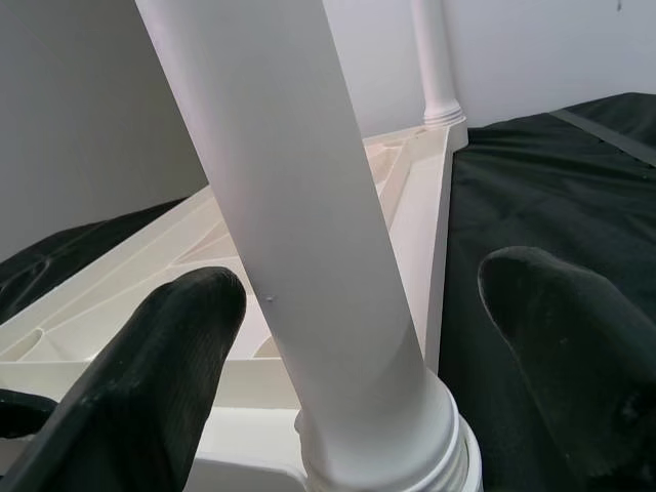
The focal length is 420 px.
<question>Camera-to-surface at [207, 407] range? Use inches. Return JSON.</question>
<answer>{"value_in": 3}</answer>
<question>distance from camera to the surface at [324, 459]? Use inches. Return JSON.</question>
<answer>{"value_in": 4}</answer>
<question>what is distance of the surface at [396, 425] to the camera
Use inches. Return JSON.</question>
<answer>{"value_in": 4}</answer>
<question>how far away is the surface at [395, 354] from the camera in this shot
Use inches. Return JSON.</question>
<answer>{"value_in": 4}</answer>
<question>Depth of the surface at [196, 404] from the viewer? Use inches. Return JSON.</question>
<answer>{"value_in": 3}</answer>
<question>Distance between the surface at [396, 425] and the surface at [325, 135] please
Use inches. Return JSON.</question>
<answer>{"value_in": 3}</answer>
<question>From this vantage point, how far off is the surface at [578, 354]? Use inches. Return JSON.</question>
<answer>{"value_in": 3}</answer>
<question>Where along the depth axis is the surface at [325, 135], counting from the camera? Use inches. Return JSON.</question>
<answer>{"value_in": 3}</answer>
